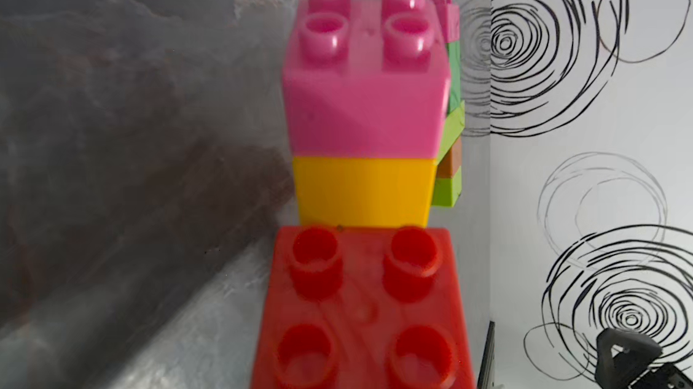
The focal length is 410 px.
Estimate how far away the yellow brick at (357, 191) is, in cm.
9.0
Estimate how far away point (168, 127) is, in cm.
9.3
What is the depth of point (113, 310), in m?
0.083
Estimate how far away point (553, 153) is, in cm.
71.0
